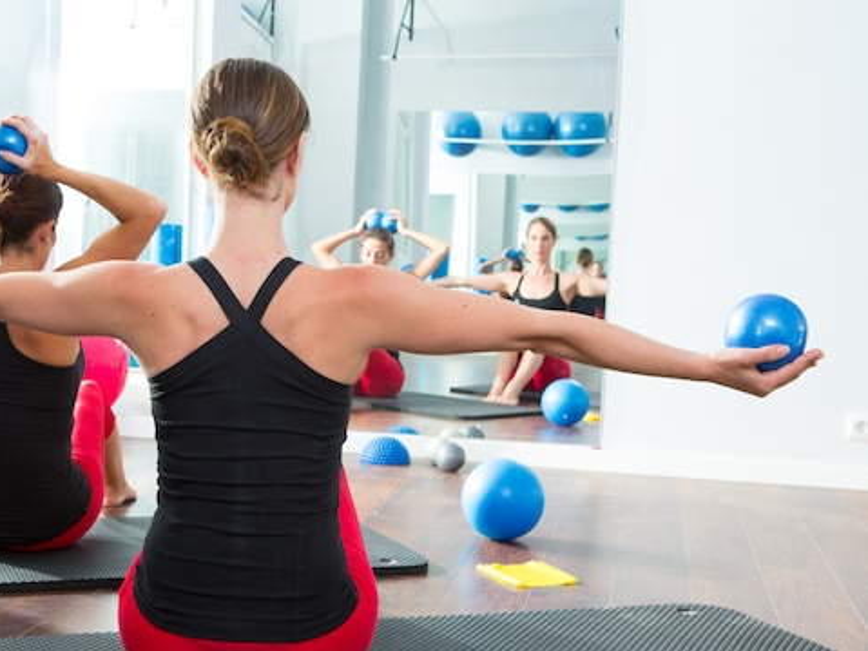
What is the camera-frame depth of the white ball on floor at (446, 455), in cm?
498.8
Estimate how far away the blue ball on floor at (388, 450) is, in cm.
512.5
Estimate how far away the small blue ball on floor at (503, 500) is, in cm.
358.2
